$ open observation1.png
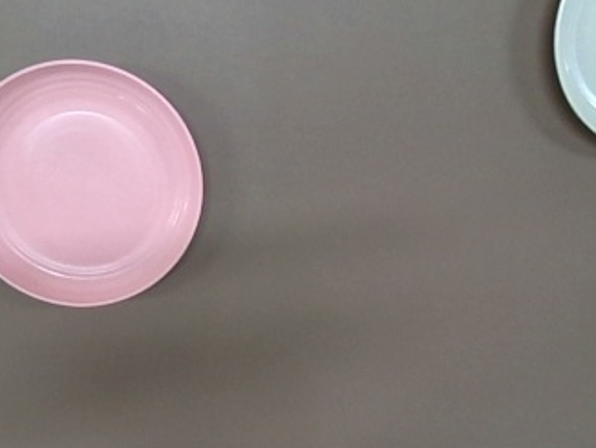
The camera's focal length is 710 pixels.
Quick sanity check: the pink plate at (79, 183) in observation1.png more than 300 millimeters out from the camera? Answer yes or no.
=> yes
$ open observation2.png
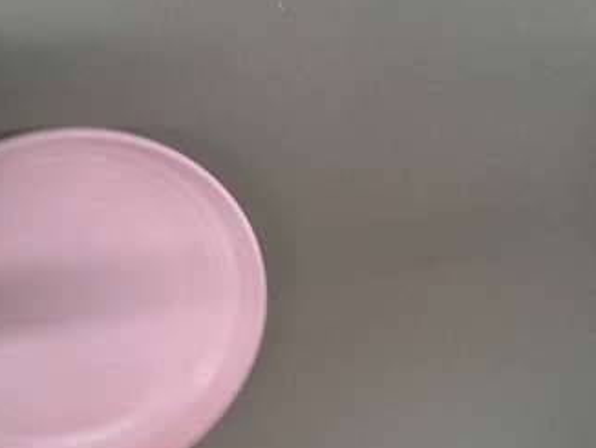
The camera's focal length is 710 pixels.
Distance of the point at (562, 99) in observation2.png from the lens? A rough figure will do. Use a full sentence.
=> Measured from the camera, the point at (562, 99) in observation2.png is 459 millimeters away.
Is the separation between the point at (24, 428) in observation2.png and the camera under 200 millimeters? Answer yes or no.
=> no
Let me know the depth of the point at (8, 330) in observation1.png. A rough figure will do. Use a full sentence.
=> In camera coordinates, the point at (8, 330) in observation1.png has a depth of 590 millimeters.
